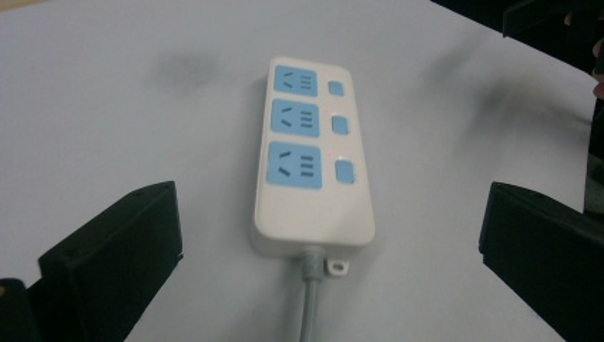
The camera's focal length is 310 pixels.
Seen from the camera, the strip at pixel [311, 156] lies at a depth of 0.20m.
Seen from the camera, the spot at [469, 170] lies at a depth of 0.27m.
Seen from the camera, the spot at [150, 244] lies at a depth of 0.07m.
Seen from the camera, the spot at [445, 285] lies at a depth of 0.20m.
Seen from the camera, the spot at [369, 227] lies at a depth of 0.18m.
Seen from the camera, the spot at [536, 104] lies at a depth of 0.35m.
